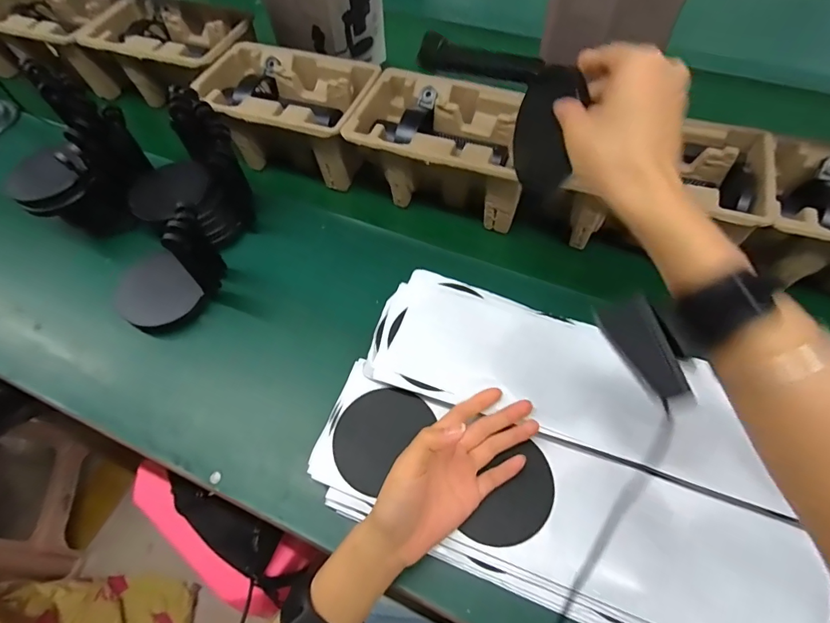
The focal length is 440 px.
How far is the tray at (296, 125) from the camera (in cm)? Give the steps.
Edge pixels: (191, 86), (349, 117)
Actual size: about 22.1 cm
Apparent size = sqrt((349 - 191)^2 + (117 - 86)^2) = 161 px
Distance from the camera = focal length * actual size / apparent size = 440 * 22.1 / 161 = 60.4 cm
